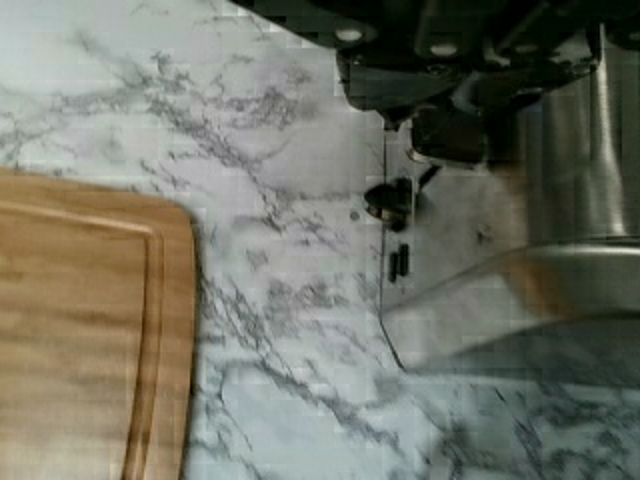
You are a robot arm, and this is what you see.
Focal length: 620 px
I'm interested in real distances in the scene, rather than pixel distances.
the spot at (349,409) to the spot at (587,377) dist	5.2 inches.
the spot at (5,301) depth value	11.8 inches.
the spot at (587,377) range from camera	13.5 inches.
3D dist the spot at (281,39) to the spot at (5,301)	8.8 inches.
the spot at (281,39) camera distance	15.3 inches.
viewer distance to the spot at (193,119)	14.3 inches.
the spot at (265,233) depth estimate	13.9 inches.
